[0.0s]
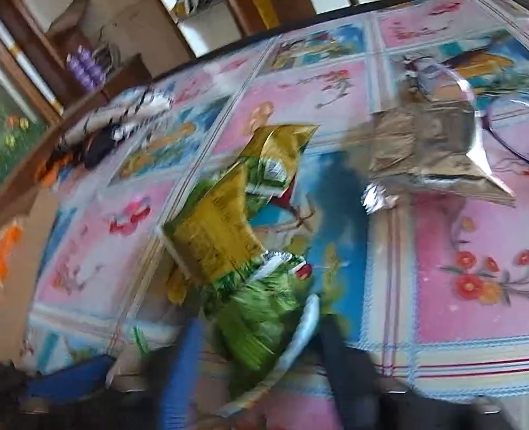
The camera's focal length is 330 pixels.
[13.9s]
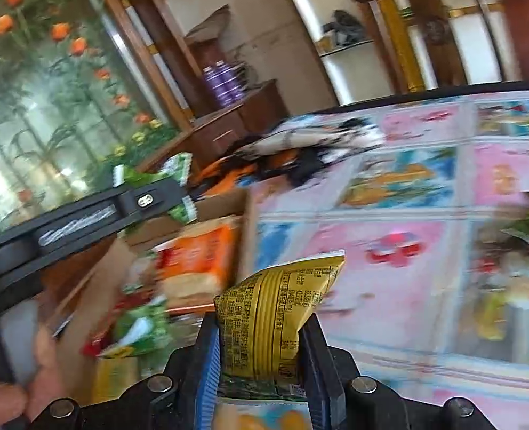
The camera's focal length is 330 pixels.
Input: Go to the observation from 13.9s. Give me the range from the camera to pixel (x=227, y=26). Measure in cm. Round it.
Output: 163
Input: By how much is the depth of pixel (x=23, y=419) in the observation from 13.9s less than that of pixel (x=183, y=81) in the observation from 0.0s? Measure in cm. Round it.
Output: 40
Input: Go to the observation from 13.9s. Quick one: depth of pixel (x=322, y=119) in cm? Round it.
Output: 63
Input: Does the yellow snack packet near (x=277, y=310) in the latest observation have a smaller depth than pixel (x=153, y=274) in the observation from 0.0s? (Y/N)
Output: Y
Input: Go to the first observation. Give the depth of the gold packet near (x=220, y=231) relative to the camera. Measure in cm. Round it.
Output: 14
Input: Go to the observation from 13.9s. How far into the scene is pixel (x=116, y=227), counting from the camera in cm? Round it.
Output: 13
